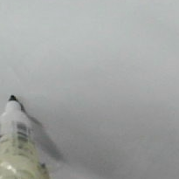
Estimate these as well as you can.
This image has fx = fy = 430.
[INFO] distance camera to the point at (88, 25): 0.152 m
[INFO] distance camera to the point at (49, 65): 0.167 m
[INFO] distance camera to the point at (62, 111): 0.171 m
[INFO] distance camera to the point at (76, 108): 0.166 m
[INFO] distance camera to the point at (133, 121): 0.154 m
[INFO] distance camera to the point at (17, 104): 0.174 m
